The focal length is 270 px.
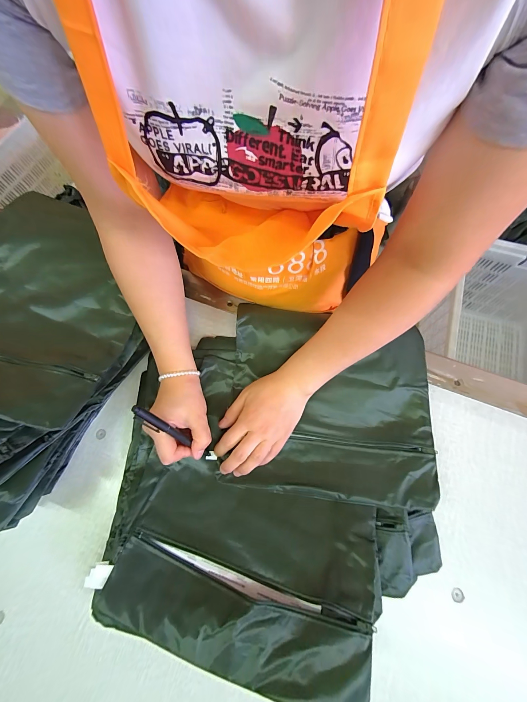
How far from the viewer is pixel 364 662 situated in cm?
23.7

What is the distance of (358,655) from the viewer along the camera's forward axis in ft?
0.79

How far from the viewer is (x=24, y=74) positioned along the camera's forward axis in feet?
0.57

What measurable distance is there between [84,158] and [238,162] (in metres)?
0.15

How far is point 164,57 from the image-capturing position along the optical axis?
0.15m

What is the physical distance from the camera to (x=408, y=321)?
281 millimetres

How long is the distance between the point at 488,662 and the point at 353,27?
0.56m

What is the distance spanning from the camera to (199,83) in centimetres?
15.7

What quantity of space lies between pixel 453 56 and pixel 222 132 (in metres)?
0.13

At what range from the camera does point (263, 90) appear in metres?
0.15

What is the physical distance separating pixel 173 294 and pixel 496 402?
0.46 metres

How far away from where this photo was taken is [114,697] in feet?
0.96

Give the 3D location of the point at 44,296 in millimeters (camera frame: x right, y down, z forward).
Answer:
(-312, -78, 382)

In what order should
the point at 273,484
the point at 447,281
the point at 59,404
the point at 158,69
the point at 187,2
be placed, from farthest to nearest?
the point at 273,484 → the point at 59,404 → the point at 447,281 → the point at 158,69 → the point at 187,2

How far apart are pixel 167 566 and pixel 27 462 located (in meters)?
0.19

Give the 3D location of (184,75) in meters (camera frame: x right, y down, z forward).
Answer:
(-0.045, -0.158, 0.153)

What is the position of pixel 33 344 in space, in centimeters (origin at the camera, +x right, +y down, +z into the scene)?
(-29.4, -0.9, 34.3)

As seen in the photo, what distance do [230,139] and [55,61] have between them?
120 mm

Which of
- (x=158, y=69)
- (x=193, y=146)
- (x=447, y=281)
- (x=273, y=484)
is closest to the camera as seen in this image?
(x=158, y=69)

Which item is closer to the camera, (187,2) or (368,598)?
(187,2)

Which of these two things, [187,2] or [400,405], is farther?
[400,405]

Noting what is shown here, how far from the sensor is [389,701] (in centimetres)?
28.3
